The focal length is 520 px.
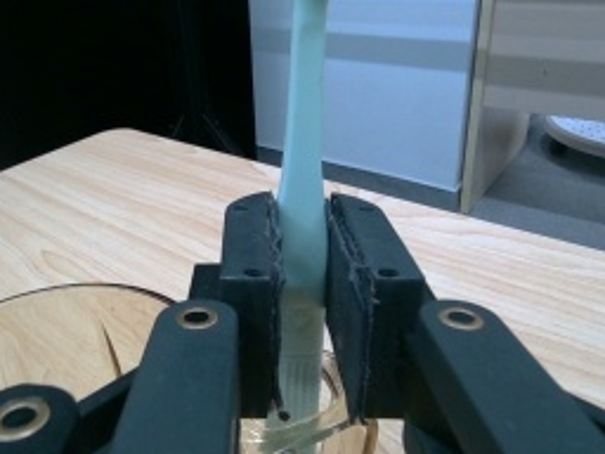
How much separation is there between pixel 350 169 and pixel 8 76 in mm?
967

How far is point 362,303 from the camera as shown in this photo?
7.9 centimetres

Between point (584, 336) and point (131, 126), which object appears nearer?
point (584, 336)

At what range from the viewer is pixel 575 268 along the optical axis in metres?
0.29

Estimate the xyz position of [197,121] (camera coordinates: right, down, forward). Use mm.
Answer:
(-301, -300, 1435)

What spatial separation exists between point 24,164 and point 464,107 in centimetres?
112.1

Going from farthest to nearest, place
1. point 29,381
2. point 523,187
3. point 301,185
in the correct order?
point 523,187
point 29,381
point 301,185

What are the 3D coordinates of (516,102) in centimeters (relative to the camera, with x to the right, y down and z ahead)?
(50.9, -29.9, 126.7)

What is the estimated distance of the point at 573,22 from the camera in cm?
113.0

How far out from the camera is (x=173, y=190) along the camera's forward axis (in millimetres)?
394

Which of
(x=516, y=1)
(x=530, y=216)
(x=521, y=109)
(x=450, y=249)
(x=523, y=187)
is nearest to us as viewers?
(x=450, y=249)

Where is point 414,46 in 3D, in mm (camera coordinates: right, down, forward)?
(282, -460, 1314)

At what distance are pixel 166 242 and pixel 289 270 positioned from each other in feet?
0.81

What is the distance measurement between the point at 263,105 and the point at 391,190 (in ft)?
1.60

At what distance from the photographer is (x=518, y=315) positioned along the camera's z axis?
26.0cm

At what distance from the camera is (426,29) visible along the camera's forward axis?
128.0cm

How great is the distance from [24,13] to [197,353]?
1350mm

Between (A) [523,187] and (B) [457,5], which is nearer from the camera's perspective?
(B) [457,5]

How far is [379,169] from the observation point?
1533mm

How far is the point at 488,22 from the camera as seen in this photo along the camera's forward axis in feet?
3.95

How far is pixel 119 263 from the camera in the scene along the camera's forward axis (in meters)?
0.31

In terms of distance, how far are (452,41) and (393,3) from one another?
0.584 feet

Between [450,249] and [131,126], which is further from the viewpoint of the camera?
[131,126]
